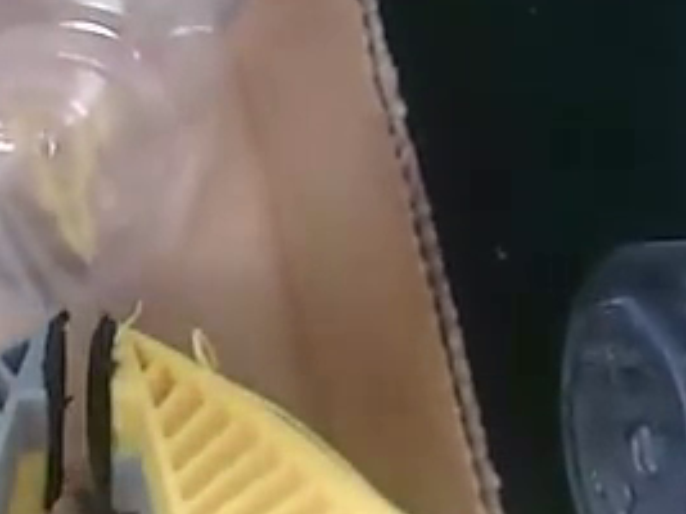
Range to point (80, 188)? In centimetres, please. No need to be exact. 14 centimetres.
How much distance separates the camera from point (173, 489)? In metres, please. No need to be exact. 0.11 metres.
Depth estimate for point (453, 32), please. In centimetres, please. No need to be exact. 16 centimetres.
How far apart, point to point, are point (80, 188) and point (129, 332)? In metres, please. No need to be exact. 0.02 metres.
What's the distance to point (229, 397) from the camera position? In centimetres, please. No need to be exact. 12 centimetres.
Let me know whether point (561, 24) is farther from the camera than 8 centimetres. Yes.
